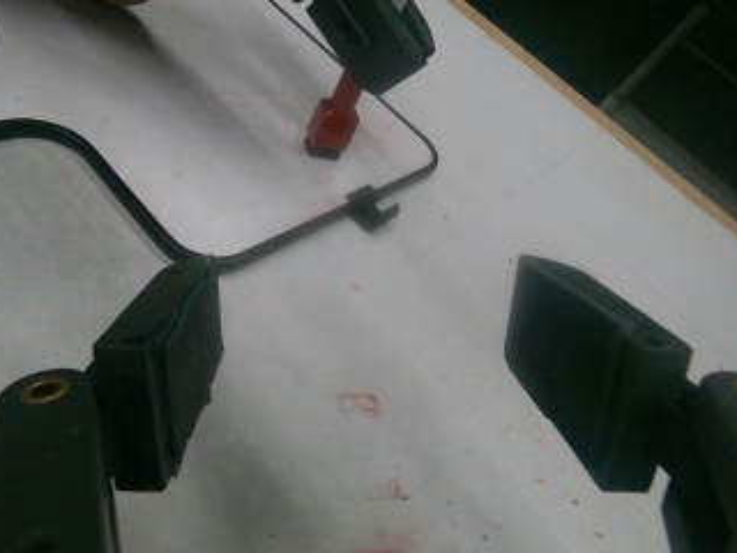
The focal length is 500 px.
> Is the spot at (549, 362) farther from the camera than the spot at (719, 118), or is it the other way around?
spot at (719, 118)
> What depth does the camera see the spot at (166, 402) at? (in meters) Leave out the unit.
0.070
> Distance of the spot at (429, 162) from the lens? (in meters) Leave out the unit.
0.258
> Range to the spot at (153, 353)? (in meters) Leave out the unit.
0.066
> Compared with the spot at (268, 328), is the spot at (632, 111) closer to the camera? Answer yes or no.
No.
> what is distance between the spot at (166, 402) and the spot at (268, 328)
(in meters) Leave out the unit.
0.090
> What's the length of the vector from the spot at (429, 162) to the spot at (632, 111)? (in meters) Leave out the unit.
1.472
